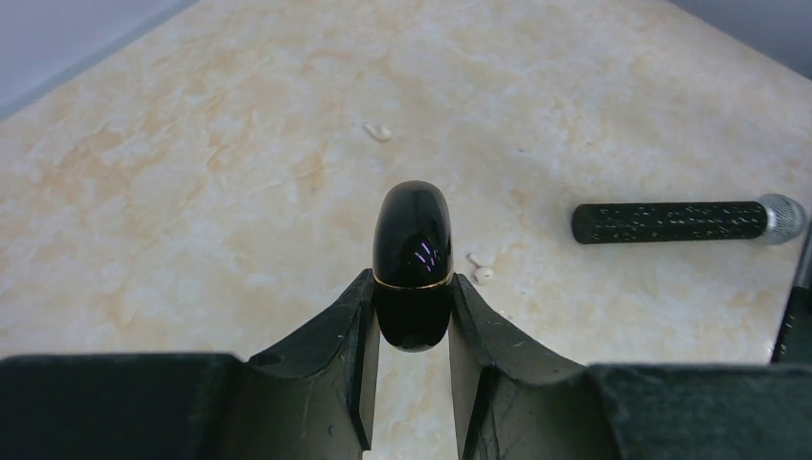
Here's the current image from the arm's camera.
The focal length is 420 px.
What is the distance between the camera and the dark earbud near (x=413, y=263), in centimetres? 11.3
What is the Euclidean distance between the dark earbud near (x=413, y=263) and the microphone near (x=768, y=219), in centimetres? 44.7
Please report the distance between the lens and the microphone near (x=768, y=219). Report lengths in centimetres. 39.7
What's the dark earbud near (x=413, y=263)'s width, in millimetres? 23
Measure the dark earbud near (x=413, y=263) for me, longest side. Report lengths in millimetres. 53
